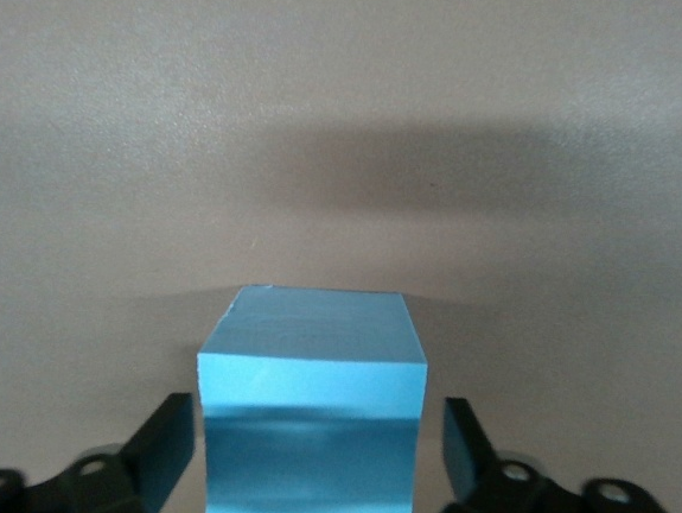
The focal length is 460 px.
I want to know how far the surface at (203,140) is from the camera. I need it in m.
The depth is 0.158 m.
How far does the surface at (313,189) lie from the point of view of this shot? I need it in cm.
16.1 cm.
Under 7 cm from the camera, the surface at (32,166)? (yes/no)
No.
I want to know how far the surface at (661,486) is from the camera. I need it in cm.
Roughly 19.0 cm.
